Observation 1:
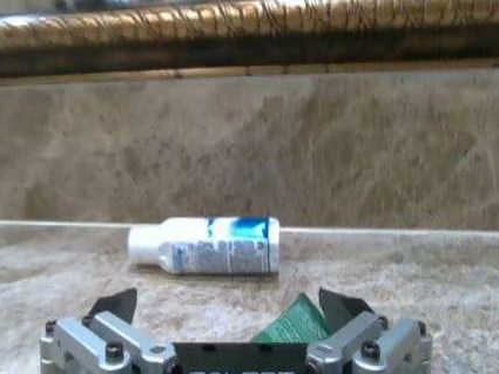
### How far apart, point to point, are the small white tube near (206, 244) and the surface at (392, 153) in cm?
20 centimetres

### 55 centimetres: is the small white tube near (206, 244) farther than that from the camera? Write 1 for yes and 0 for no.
0

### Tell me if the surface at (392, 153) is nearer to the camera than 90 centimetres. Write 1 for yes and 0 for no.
1

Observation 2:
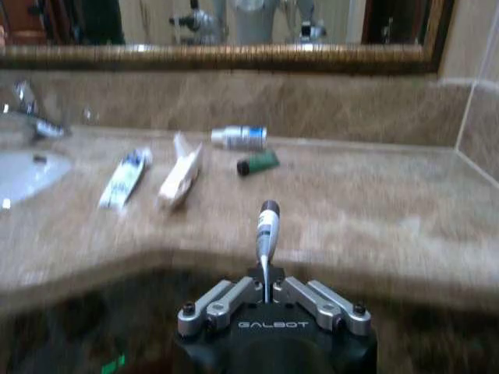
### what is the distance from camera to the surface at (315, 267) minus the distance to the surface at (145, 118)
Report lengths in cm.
-41 centimetres

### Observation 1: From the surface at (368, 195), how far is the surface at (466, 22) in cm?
14 centimetres

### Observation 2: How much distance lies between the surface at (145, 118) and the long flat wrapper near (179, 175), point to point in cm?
37 centimetres

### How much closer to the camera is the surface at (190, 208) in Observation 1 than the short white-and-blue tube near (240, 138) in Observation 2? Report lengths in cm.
21 centimetres

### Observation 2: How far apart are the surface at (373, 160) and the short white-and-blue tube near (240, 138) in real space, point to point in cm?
32 centimetres

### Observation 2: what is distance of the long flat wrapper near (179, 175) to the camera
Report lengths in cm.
46 centimetres

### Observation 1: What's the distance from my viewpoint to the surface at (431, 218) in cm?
41 centimetres

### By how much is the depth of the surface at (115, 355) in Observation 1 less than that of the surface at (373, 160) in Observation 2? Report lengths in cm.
46 centimetres

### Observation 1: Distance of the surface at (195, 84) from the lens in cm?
38 centimetres

